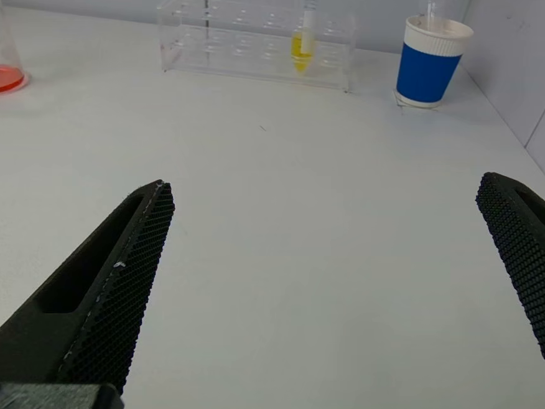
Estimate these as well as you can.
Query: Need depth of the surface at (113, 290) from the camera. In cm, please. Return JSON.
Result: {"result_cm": 8.8}
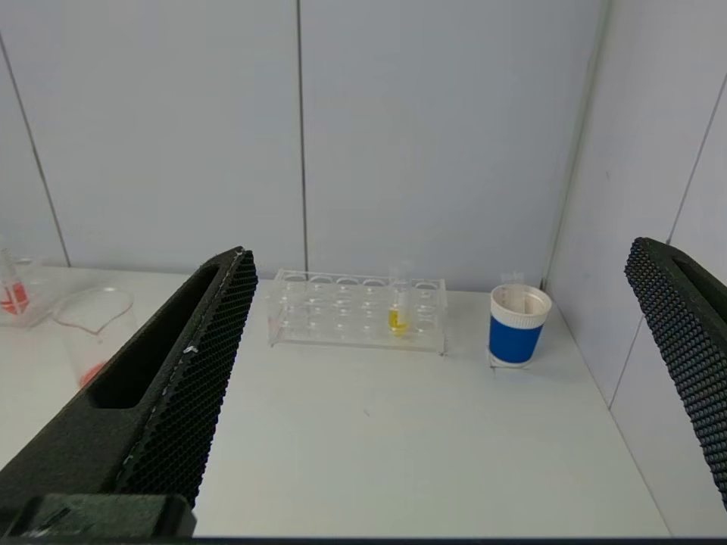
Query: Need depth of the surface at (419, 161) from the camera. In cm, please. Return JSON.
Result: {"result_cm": 73.3}
